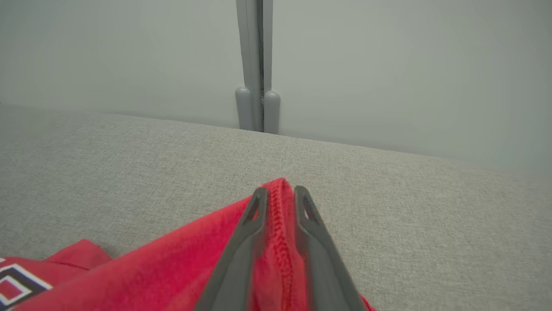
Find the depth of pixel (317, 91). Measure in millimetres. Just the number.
496
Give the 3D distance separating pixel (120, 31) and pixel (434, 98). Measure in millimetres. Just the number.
702
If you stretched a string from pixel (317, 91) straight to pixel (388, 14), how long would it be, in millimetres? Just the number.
189
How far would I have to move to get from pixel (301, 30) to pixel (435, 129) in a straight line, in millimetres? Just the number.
394
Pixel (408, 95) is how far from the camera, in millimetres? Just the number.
460
